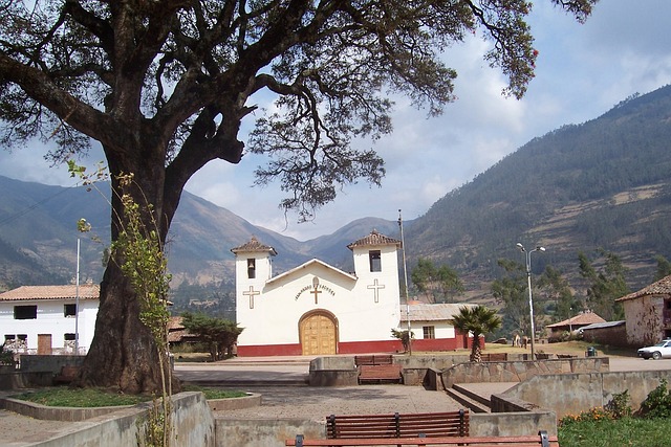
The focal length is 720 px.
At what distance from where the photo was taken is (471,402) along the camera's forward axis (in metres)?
14.2

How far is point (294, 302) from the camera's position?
45094mm

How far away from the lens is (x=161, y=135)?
1356 cm

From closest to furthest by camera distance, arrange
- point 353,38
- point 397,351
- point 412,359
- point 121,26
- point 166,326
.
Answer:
point 166,326 → point 121,26 → point 353,38 → point 412,359 → point 397,351

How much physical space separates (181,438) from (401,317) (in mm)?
37552

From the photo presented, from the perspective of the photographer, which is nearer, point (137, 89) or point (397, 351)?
point (137, 89)

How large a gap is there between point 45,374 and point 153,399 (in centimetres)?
1134

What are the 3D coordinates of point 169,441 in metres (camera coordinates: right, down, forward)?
(-1.59, 2.09, 6.95)

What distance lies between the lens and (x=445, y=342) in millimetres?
44719

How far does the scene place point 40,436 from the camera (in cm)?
567

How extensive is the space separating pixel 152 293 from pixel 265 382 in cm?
1467

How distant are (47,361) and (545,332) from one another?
54.2 meters

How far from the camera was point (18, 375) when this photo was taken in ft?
53.7

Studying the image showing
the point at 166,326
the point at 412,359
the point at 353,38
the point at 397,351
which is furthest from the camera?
the point at 397,351

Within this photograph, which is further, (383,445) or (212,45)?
(212,45)

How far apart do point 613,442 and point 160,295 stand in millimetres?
6096

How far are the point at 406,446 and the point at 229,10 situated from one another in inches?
389

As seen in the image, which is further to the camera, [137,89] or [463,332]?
[463,332]

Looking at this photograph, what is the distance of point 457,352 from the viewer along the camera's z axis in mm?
40875

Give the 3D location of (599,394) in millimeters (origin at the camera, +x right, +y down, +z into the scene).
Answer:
(4421, 2865, 12148)

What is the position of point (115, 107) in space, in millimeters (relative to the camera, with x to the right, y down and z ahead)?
(-3998, -2118, 13188)

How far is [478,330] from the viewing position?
22.5 m

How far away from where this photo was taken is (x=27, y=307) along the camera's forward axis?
52.3 m
